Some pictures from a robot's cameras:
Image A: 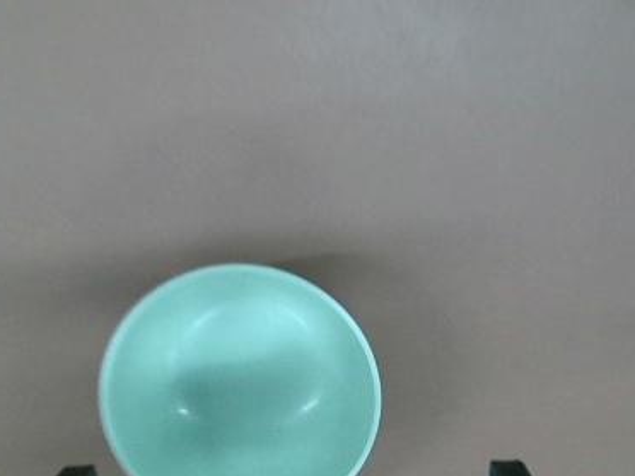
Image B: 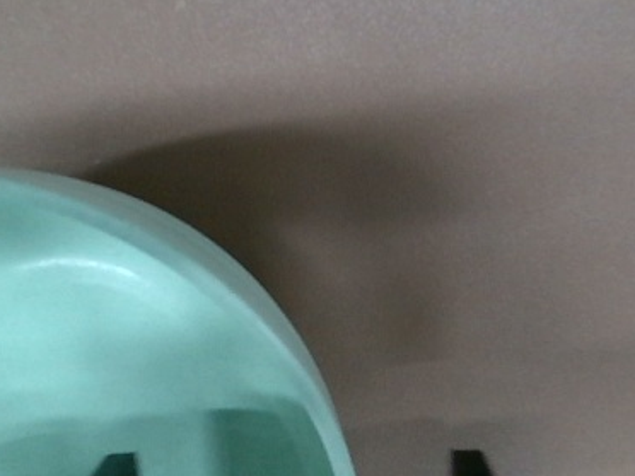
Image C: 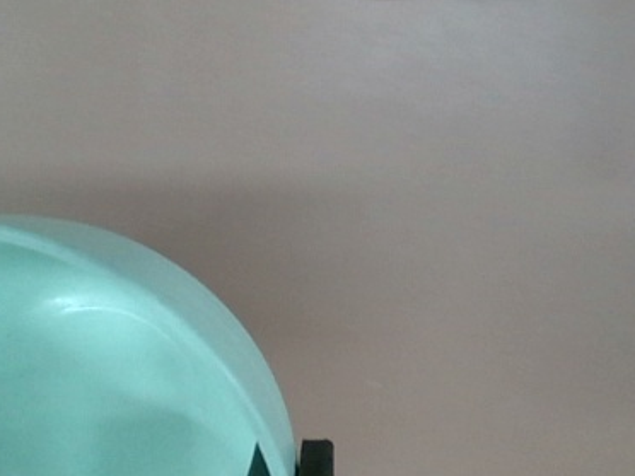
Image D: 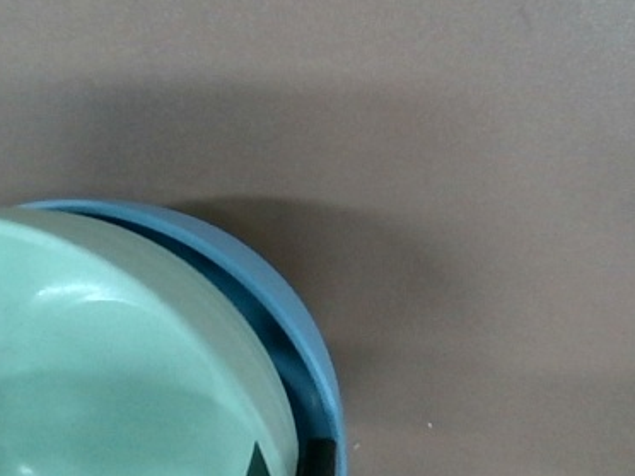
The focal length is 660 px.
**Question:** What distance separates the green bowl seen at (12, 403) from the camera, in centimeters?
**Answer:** 19.7 cm.

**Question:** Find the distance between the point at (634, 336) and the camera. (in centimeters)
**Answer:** 19.5 cm.

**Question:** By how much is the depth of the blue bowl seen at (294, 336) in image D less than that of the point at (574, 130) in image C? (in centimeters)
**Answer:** 29.4 cm.

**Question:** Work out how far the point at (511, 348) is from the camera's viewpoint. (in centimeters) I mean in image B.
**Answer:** 15.7 cm.

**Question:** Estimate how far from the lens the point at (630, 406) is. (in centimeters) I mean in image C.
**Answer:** 49.5 cm.

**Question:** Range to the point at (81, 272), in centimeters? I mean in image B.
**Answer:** 15.4 cm.

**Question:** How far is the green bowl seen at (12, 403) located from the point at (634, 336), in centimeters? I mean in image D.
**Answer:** 18.6 cm.

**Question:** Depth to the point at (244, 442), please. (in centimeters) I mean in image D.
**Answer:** 19.1 cm.

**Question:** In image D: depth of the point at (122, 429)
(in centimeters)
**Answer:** 20.0 cm.

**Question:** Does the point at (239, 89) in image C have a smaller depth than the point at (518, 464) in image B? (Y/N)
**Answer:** N.

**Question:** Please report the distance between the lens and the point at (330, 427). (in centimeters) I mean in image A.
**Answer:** 35.9 cm.

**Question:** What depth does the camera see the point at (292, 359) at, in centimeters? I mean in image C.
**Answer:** 49.5 cm.

